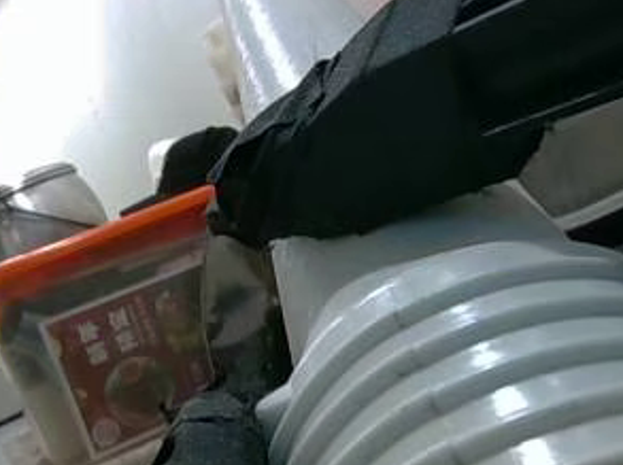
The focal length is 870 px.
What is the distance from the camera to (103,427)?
994mm

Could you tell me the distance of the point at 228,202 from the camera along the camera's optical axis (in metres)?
0.116

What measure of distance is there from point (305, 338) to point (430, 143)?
0.089 ft

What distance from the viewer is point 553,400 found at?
6.2 centimetres

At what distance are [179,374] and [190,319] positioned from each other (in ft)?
0.225

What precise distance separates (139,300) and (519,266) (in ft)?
3.189

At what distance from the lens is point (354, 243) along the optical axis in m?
0.106

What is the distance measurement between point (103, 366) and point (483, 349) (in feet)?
3.202

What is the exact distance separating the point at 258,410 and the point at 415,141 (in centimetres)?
3.2

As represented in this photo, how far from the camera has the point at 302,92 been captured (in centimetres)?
11.0

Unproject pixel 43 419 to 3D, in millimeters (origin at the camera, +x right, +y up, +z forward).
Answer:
(-329, -229, 1019)

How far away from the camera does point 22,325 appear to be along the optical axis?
98.6 cm

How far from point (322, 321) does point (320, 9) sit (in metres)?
0.106

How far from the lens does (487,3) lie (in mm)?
87

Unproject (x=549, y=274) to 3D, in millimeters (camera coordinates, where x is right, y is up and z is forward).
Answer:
(21, -4, 77)

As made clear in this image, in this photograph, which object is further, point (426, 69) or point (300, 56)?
point (300, 56)

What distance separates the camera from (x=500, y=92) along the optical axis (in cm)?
8.4

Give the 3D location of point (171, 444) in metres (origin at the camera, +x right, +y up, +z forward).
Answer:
(-0.014, -0.021, 0.084)

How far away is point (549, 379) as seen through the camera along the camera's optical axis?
6.6 centimetres
